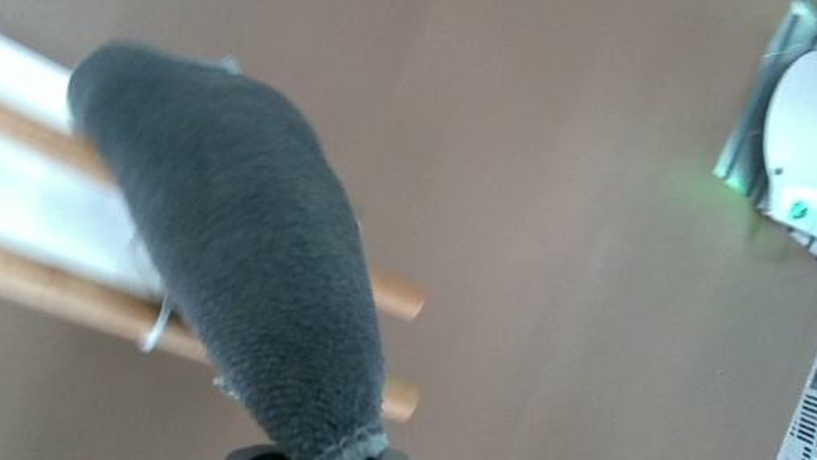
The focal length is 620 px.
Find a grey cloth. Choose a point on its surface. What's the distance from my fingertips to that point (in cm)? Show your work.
Where the fingertips would meet: at (326, 419), depth ≈ 16.4 cm
Grey cloth: at (241, 210), depth ≈ 14.5 cm
Forward = object depth − fingertip depth = 14.5 − 16.4 = -1.9 cm
Right of the fingertips ≈ -1.9 cm
Down from the fingertips ≈ -5.6 cm
Distance = √(forward² + right² + down²) = √((-1.9)² + (-1.9)² + (-5.6)²) = 6.2 cm
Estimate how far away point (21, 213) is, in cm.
31.1
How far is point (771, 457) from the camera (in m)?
0.617
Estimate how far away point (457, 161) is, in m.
0.420
